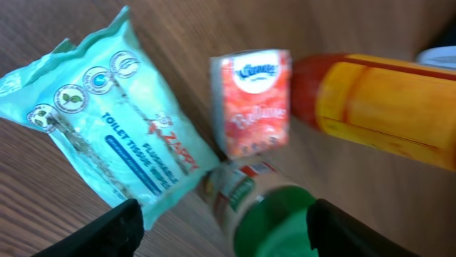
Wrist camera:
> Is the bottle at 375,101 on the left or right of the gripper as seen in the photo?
My answer: right.
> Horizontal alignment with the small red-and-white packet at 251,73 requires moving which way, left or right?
Pretty sure it's right.
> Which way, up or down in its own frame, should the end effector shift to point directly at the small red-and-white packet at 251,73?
The gripper should go up.
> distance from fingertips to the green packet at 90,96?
About 8.2 cm.
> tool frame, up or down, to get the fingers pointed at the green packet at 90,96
It's up in the gripper's frame.
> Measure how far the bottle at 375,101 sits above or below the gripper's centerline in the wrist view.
Move 3.1 cm up.
